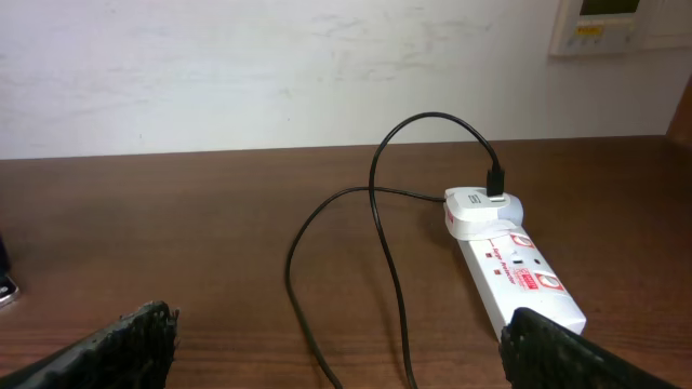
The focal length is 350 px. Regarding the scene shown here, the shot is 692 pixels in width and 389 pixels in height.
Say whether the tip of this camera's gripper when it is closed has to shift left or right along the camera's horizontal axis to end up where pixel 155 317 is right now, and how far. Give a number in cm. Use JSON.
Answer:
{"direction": "left", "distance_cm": 4.6}

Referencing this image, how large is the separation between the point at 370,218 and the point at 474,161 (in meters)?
0.226

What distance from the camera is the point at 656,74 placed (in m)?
0.566

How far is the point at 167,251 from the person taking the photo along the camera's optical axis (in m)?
0.392

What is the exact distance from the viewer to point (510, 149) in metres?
0.587

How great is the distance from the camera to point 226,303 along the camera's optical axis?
32.1 centimetres

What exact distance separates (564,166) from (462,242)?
28.7 cm

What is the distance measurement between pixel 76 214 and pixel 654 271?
2.199ft

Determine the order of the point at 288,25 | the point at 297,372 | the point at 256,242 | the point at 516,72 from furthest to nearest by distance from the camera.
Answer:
the point at 516,72 > the point at 288,25 > the point at 256,242 > the point at 297,372

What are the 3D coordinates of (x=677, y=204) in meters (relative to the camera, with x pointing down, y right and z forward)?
(0.014, 0.413, 0.430)

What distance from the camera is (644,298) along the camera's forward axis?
0.304 meters

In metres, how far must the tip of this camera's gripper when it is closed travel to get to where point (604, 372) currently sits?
0.057

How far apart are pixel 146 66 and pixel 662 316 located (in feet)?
2.308

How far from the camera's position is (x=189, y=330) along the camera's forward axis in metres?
0.296

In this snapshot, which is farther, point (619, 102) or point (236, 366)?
point (619, 102)

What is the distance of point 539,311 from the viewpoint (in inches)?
10.54

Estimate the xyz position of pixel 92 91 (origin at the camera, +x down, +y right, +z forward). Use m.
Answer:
(-0.169, -0.412, 0.572)

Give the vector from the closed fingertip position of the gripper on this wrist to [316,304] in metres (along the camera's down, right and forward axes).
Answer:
(0.065, -0.024, 0.222)

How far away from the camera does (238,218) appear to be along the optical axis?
17.41 inches

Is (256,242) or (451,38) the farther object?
(451,38)

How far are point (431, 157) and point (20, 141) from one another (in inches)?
28.22

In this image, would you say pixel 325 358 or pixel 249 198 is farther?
pixel 249 198

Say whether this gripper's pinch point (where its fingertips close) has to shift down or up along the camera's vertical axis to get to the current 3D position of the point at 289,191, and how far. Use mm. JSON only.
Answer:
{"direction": "up", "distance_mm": 38}

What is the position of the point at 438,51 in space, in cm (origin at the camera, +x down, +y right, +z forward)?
(-22.3, 14.9, 54.8)

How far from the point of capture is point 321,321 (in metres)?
0.300

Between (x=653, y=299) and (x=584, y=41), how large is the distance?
1.333 ft

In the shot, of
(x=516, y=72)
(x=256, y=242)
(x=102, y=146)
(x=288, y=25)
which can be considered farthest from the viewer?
(x=102, y=146)
